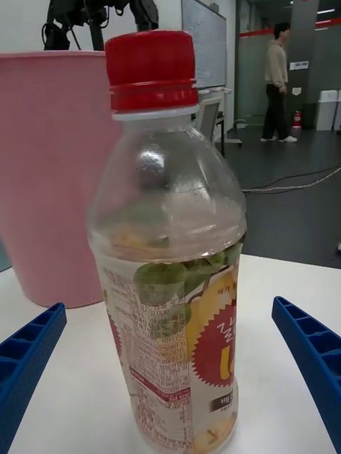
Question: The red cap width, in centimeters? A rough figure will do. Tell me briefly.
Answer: Looks like 3 centimeters.

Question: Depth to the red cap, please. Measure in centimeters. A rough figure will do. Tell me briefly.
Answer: Maybe 9 centimeters.

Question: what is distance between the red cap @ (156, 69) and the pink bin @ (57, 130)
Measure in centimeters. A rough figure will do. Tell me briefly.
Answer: Best guess: 15 centimeters.

